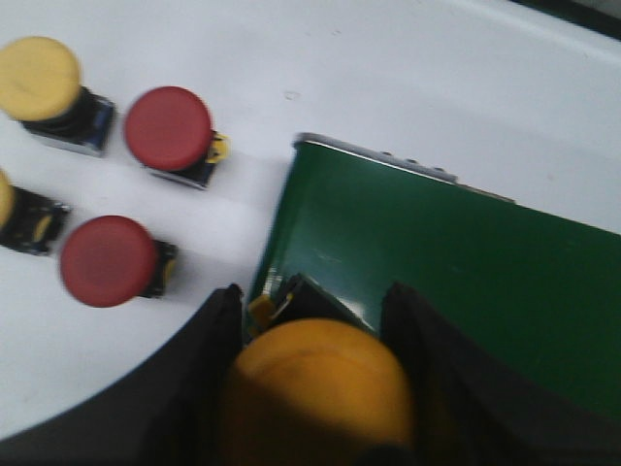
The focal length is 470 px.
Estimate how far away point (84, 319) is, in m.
0.262
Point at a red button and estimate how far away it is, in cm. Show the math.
Location: (169, 131)
Endpoints: (124, 128), (212, 128)
Span in pixels = 212 - 124 = 88 px
True span ≈ 3.7 cm
Depth = focal length × true span / span in pixels = 470 × 3.7 / 88 = 19.8 cm
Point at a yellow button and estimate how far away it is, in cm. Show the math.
Location: (40, 70)
Endpoints: (40, 37), (40, 119)
Span in pixels = 119 - 37 = 82 px
True span ≈ 3.6 cm
Depth = focal length × true span / span in pixels = 470 × 3.6 / 82 = 20.6 cm
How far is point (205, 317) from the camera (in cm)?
10.3
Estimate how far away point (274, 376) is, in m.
0.092
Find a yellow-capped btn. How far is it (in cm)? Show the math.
Location: (31, 217)
Endpoints: (5, 246), (34, 193)
Span in pixels = √((34 - 5)² + (246 - 193)²) = 60 px
True span ≈ 2.8 cm
Depth = focal length × true span / span in pixels = 470 × 2.8 / 60 = 21.9 cm
